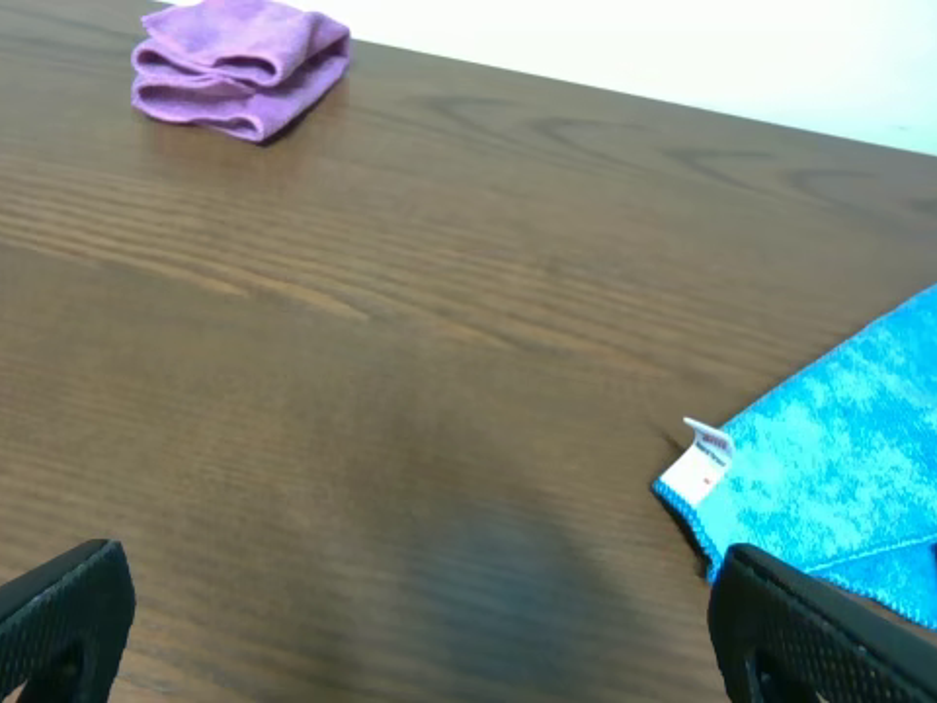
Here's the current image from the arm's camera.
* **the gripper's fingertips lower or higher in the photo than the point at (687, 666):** higher
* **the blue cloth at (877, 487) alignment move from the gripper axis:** 0.212 metres right; 0.110 metres down
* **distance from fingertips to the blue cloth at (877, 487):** 0.288 metres
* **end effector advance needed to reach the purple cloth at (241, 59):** 0.374 metres
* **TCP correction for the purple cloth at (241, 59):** 0.113 metres left; 0.063 metres up
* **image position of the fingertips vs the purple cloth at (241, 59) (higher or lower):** lower
